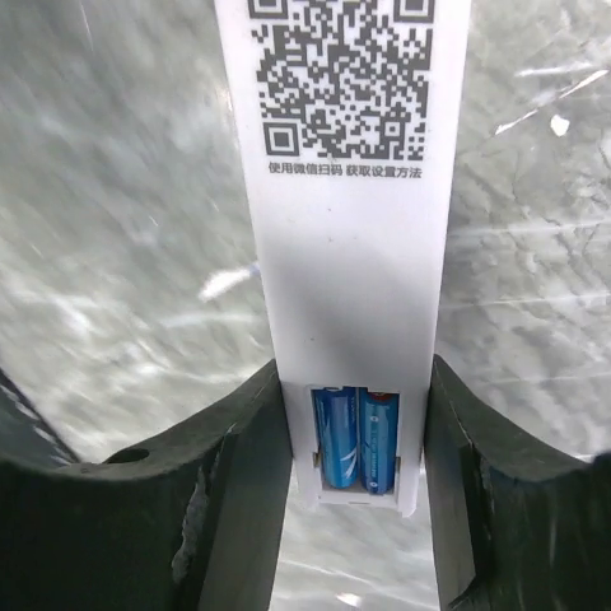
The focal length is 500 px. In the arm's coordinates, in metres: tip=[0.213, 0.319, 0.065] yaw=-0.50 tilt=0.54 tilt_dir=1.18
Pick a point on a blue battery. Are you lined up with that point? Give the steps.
Blue battery: at (336, 420)
Going straight down, the gripper lands at: (358, 364)
Offset right in the image: about -0.002 m
Offset up in the image: about -0.001 m
Image right, in the arm's axes = (cos(yaw), sin(yaw)) = (cos(-0.50), sin(-0.50)) = (0.878, -0.479)
Image up, in the arm's axes = (-sin(yaw), cos(yaw)) = (0.479, 0.878)
Move = offset right * image right + offset up * image up = -0.002 * (0.878, -0.479) + (-0.001) * (0.479, 0.878) = (-0.002, 0.000) m
Target = tip + move = (0.213, 0.319) + (-0.002, 0.000) = (0.211, 0.319) m
Distance to move = sqrt((-0.002)^2 + 0.000^2) = 0.002 m
Lined up (within 0.02 m)? 0.002 < 0.02, so yes
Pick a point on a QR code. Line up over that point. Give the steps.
QR code: at (345, 64)
Going straight down, the gripper lands at: (358, 364)
Offset right in the image: about 0.005 m (measured parallel to the ground, though from here the point appears left of the landing spot)
Offset up in the image: about 0.077 m
Image right, in the arm's axes = (cos(yaw), sin(yaw)) = (cos(-0.50), sin(-0.50)) = (0.878, -0.479)
Image up, in the arm's axes = (-sin(yaw), cos(yaw)) = (0.479, 0.878)
Move = offset right * image right + offset up * image up = 0.005 * (0.878, -0.479) + 0.077 * (0.479, 0.878) = (0.041, 0.065) m
Target = tip + move = (0.213, 0.319) + (0.041, 0.065) = (0.254, 0.384) m
Distance to move = sqrt(0.041^2 + 0.065^2) = 0.077 m
Already lined up (within 0.02 m)? 0.077 >= 0.02, so no
